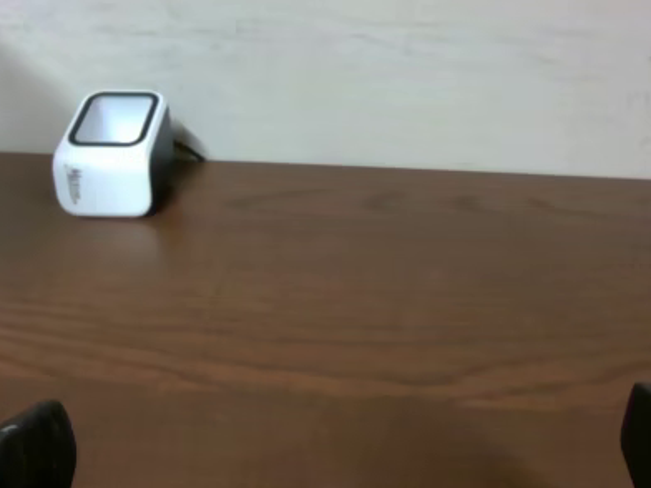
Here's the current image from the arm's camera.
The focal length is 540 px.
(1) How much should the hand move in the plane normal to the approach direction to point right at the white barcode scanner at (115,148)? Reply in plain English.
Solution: In the gripper's frame, pointing the fingers straight at the white barcode scanner at (115,148) calls for a shift of 20 cm to the left and 5 cm down.
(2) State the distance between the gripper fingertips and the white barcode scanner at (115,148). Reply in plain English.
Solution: From the end effector fingertips to the white barcode scanner at (115,148) it is 44 cm.
